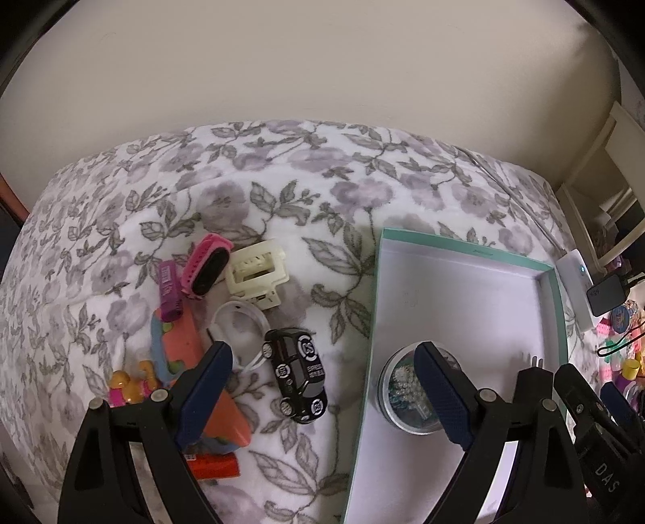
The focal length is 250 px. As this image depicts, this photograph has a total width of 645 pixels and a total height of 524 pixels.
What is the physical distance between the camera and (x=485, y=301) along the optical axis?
0.690 ft

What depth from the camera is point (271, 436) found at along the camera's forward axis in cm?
16.3

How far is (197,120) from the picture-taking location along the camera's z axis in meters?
0.338

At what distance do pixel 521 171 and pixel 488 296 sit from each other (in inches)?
12.29

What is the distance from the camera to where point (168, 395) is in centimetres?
6.7

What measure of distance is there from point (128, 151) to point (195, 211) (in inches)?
11.70

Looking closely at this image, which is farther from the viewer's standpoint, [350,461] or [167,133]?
[167,133]

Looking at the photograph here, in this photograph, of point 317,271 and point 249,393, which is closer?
point 249,393

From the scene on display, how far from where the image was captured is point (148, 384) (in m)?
0.152

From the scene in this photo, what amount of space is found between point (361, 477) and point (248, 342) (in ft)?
0.482

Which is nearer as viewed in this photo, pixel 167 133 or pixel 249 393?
pixel 249 393

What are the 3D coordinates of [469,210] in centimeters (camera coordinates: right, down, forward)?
(18.4, -8.3, 26.1)

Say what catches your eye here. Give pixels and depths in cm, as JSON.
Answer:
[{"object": "teal-rimmed box", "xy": [423, 296], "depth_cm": 21.2}, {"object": "black toy car", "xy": [296, 375], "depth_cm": 15.5}, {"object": "floral blanket", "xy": [282, 194], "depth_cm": 26.0}]

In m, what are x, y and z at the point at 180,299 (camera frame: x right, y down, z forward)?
(-0.118, 0.019, 0.184)

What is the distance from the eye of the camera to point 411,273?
0.726ft

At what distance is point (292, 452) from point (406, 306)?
6.12 inches

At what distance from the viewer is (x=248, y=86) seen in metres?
0.290

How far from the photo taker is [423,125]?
0.322 metres
